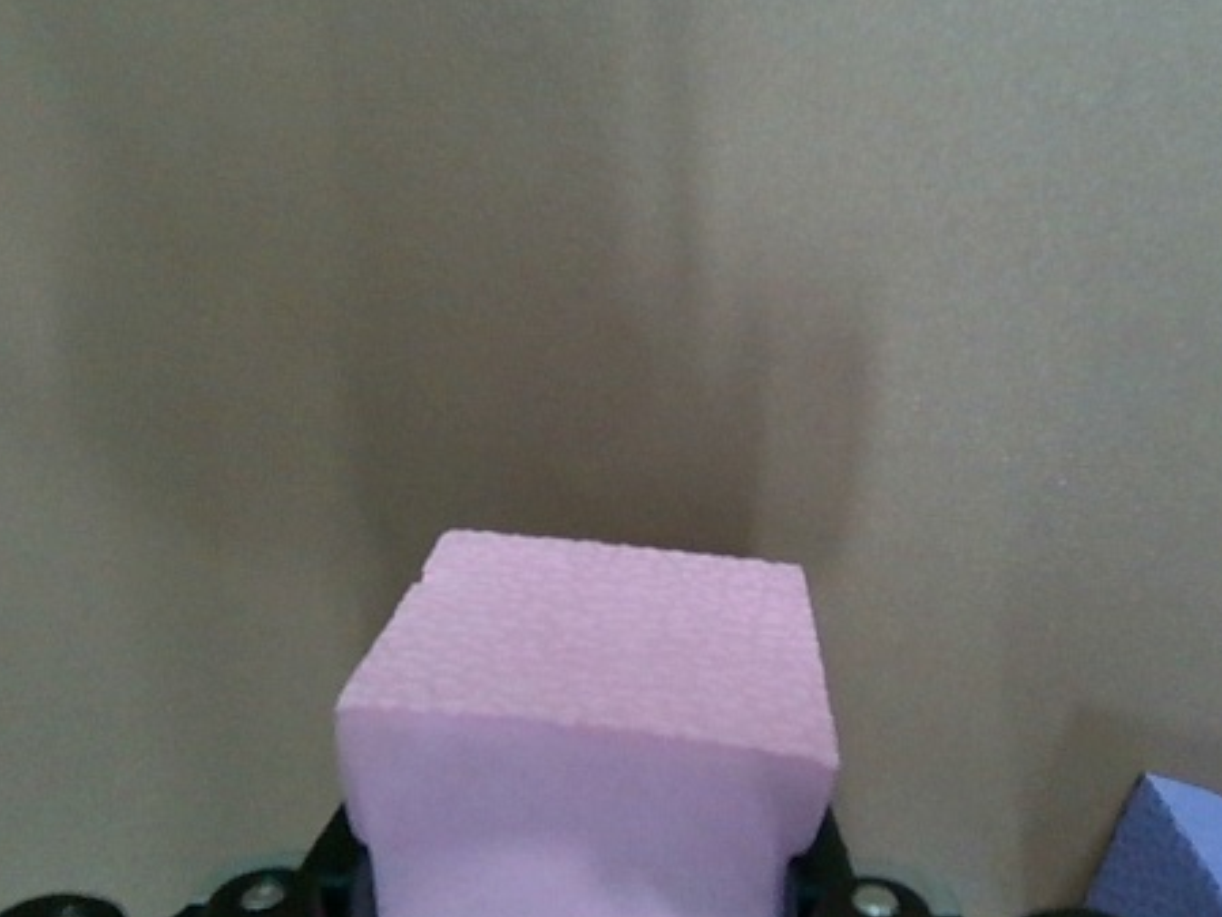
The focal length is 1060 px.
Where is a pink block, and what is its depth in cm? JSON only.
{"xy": [589, 757], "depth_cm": 12.5}
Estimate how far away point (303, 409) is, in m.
0.197
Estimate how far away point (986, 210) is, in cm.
17.7
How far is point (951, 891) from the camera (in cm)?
20.9
